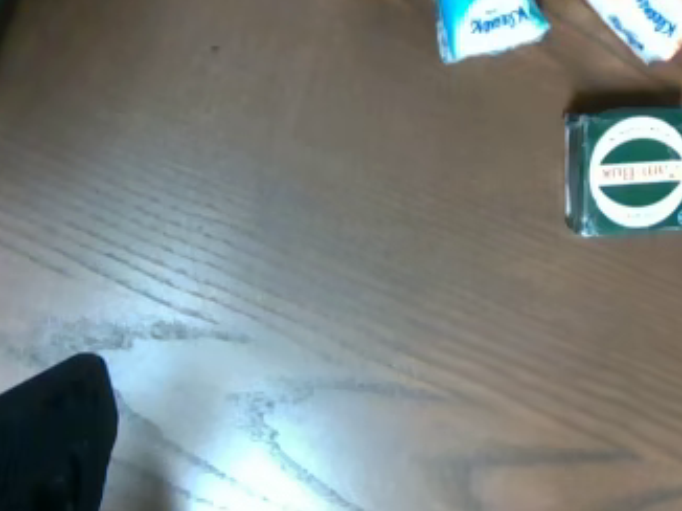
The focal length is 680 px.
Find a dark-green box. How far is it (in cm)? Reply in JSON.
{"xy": [628, 145], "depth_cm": 34.1}
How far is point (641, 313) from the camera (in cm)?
37.6
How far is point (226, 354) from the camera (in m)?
0.337
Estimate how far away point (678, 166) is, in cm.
34.7
